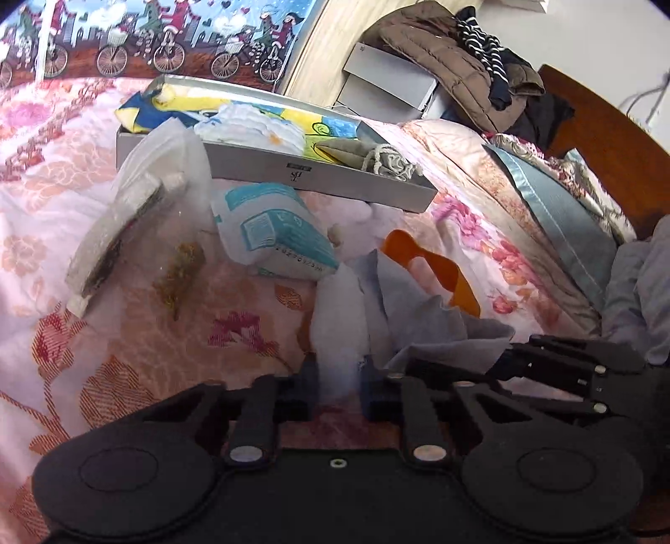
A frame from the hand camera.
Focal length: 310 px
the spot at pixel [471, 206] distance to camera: 52.7cm.
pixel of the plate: Plate not visible.
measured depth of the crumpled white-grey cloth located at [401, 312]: 18.4cm.
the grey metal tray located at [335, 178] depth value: 30.0cm.
